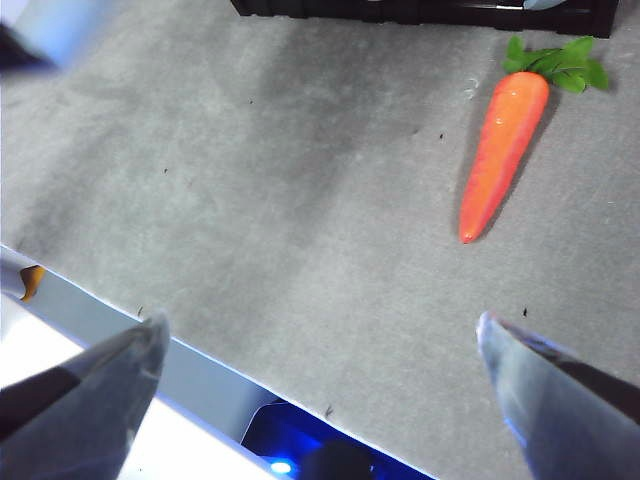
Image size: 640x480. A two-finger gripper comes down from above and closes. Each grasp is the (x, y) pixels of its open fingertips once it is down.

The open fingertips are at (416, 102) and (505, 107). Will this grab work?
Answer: No

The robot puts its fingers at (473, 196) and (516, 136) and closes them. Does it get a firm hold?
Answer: No

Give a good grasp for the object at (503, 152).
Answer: [[463, 159], [530, 175]]

